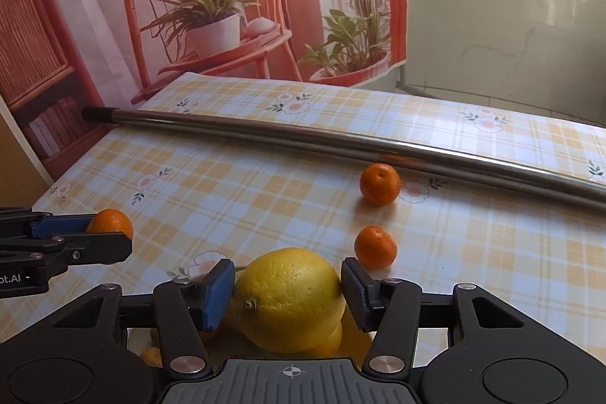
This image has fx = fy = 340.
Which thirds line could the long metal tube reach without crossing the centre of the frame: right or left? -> right
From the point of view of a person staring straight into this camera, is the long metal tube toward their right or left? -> left
